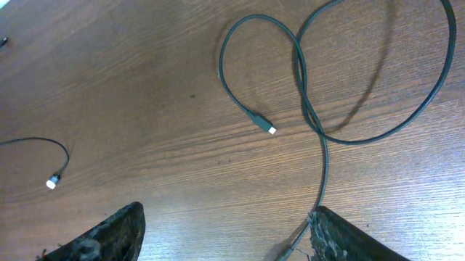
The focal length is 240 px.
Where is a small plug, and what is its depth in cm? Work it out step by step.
Pixel: (257, 119)
Opposite edges: (248, 111), (274, 132)
Span in pixels = sqrt((274 - 248)^2 + (132 - 111)^2) = 33 px
Actual span: about 4.1 cm
Depth = focal length * actual span / span in pixels = 240 * 4.1 / 33 = 29.8 cm
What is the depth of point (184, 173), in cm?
33.7
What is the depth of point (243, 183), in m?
0.302
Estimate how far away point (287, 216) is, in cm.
28.2
